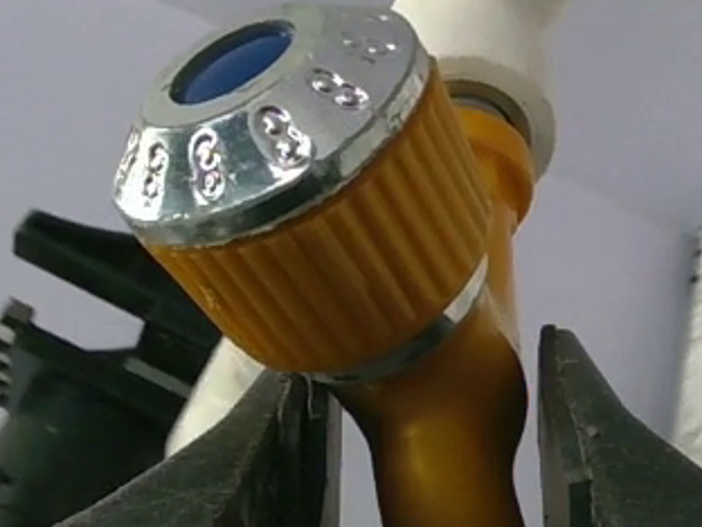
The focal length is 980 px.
### What distance is point <462, 444> from the camera at (m)?
0.12

### Is point <685, 147> nearer the camera than point <367, 280>, or is it the reverse?
point <367, 280>

### I'm trying to figure out if point <653, 174> or point <172, 201> is closer to the camera. Which?
point <172, 201>

### Depth difference? point <106, 217> vs. point <455, 233>. Report lengths in m.
0.69

